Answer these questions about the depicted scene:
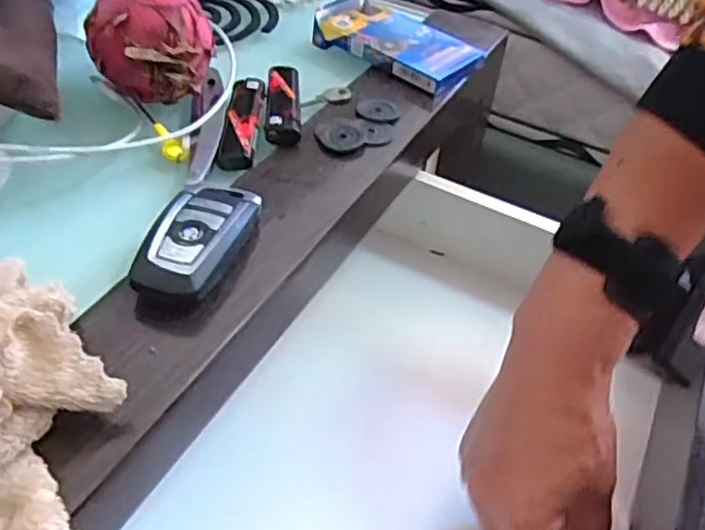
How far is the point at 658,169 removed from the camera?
1.096 feet

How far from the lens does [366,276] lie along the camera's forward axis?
54.7 centimetres

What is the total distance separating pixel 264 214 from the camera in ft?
1.154

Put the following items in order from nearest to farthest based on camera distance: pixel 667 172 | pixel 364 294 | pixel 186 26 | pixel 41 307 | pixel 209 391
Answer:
pixel 41 307 < pixel 209 391 < pixel 667 172 < pixel 186 26 < pixel 364 294

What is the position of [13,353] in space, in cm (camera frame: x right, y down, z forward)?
(-11.4, 2.9, 24.0)

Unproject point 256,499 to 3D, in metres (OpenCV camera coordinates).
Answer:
(-0.056, 0.136, 0.424)

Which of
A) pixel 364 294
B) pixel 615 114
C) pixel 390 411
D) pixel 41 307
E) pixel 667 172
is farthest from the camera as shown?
pixel 615 114

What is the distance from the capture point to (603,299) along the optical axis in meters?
0.343

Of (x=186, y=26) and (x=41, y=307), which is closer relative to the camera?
(x=41, y=307)

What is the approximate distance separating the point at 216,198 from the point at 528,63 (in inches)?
17.40

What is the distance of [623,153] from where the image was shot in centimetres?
35.6

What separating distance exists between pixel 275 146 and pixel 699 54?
0.217 metres

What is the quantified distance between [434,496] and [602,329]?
158mm

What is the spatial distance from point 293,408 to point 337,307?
0.294 ft

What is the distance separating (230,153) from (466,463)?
0.208m

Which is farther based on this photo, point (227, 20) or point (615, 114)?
point (615, 114)

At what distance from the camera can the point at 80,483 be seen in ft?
0.814

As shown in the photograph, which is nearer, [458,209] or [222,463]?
[222,463]

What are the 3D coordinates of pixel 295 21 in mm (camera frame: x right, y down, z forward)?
(-42, -179, 514)

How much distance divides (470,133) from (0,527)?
1.937ft

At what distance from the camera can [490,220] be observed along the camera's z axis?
53.4 cm

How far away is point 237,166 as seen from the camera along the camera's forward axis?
0.378 m

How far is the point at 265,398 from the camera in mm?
463
